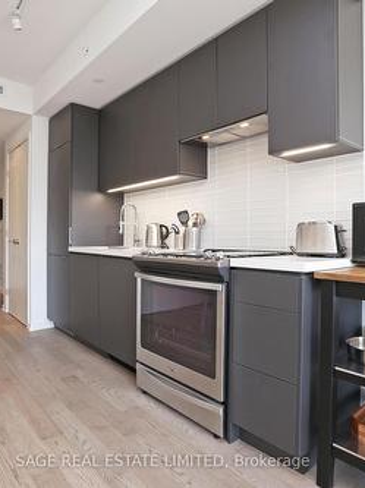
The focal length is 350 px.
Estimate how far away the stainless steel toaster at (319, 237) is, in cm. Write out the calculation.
Edges: (293, 245), (347, 248)
Physical size: about 28.6 cm
Size in the image = sqrt((347 - 293)^2 + (248 - 245)^2) = 54 px
Distance = focal length * physical size / size in the image = 350 * 28.6 / 54 = 185.4 cm
